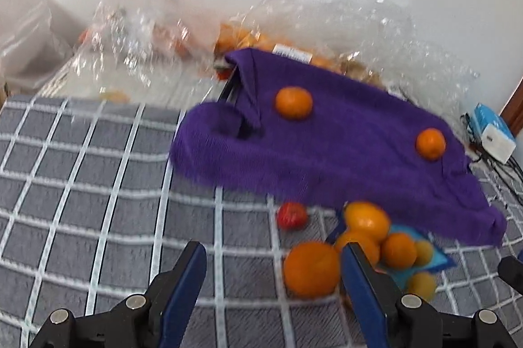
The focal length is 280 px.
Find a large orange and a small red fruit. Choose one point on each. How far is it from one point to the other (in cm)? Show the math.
Large orange: at (312, 267), depth ~ 16.8 cm
Small red fruit: at (292, 216), depth ~ 20.3 cm
Gap across the image ~ 3.0 cm
Depth gap = 20.3 - 16.8 = 3.5 cm
Total distance = sqrt(gap across the image**2 + depth gap**2) = sqrt(3.0**2 + 3.5**2) = 4.6 cm
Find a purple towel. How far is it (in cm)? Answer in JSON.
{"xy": [352, 151], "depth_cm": 29.7}
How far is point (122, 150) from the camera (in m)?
0.216
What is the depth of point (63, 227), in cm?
15.6
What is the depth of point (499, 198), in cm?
33.3
